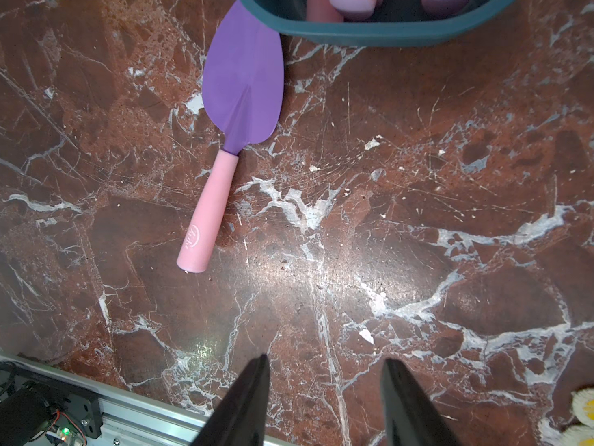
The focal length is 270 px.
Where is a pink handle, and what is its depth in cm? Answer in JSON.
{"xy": [209, 211], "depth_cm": 23.2}
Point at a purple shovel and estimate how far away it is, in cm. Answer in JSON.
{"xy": [244, 62], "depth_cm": 21.3}
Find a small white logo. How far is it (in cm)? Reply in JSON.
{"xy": [193, 235], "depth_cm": 23.2}
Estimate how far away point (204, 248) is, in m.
0.24
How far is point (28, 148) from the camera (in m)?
0.30
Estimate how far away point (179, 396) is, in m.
0.34
